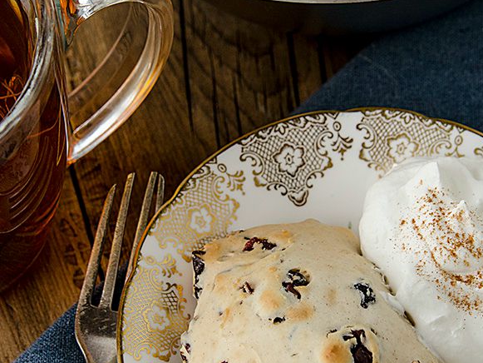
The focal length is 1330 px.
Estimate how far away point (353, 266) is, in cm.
39.1
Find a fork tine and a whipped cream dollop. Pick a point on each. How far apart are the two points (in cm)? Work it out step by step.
Fork tine: pixel (116, 245), depth ~ 42.8 cm
Whipped cream dollop: pixel (454, 260), depth ~ 38.8 cm
Gap across the image ~ 10.3 cm
Depth gap = 42.8 - 38.8 = 4.0 cm
Total distance = sqrt(gap across the image**2 + depth gap**2) = sqrt(10.3**2 + 4.0**2) = 11.0 cm
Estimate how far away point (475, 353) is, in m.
0.385
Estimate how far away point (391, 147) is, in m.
0.433
